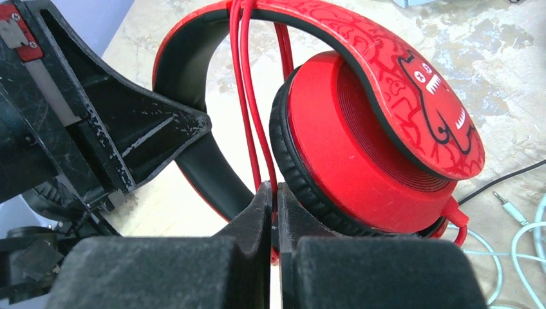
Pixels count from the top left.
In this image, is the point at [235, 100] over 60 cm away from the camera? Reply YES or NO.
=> NO
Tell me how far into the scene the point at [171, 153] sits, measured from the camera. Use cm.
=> 18.7
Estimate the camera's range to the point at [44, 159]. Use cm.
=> 12.8
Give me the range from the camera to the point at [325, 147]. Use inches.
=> 4.1
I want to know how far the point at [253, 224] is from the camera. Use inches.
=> 3.5
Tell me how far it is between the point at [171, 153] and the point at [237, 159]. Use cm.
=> 22.3
